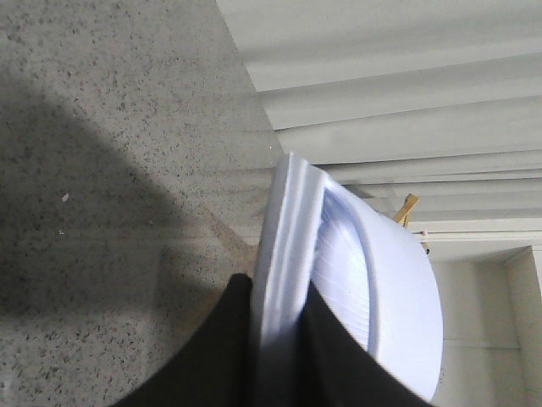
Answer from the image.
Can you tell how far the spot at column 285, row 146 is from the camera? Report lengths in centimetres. 83.3 cm
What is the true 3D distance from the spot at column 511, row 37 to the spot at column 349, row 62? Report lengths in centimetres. 19.5 cm
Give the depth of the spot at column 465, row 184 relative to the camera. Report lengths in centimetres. 107.6 cm
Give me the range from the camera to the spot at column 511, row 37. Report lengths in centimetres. 51.7 cm
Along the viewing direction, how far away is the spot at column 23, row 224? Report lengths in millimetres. 196 mm
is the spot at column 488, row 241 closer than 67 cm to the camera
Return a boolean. False
